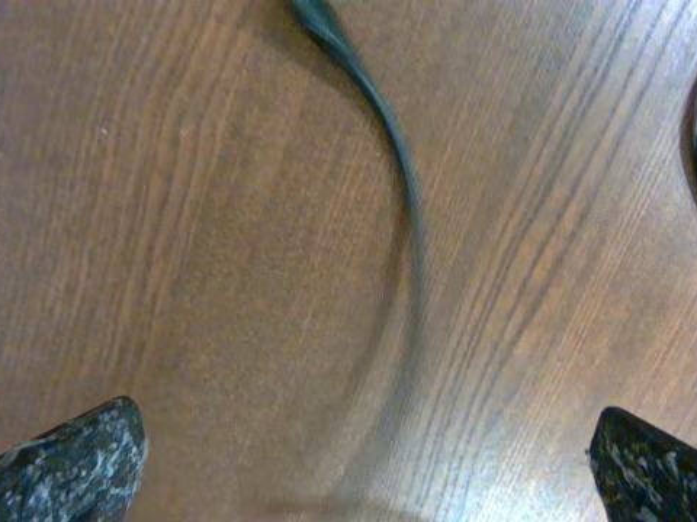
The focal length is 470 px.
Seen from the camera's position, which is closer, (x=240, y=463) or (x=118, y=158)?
(x=118, y=158)

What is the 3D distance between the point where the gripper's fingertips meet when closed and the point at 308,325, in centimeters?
13.0

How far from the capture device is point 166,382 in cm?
22.9

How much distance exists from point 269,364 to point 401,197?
10.0 cm

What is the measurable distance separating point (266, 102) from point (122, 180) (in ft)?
0.24

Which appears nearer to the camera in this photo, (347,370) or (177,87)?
(177,87)

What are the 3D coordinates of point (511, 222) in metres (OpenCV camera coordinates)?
(0.075, -0.018, 0.211)

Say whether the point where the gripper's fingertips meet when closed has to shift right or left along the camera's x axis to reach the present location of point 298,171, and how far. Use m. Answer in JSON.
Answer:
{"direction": "left", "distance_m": 0.027}

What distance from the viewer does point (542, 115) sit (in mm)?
202

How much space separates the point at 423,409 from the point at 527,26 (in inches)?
7.11

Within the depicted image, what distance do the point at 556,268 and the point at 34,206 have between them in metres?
0.24

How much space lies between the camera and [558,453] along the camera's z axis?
23.3 centimetres

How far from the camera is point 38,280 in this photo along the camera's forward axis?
22.1cm

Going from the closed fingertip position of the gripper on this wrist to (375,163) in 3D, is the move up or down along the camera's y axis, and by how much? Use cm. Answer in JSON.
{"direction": "up", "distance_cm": 7.7}

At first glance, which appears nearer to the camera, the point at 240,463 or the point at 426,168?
the point at 426,168

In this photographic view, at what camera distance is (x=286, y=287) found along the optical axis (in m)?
0.22

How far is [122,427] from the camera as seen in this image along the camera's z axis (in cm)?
8.9

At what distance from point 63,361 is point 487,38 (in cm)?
24.2

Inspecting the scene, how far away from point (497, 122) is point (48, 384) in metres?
0.24

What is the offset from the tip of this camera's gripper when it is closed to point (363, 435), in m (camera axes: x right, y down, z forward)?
(0.003, 0.053, 0.138)

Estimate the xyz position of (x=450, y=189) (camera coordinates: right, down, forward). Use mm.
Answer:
(46, -32, 209)

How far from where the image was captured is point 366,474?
237 mm

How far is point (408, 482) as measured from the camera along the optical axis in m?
0.24

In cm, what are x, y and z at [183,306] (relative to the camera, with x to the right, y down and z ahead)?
(-7.5, 2.1, 22.2)

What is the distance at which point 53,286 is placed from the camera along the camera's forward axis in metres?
0.22
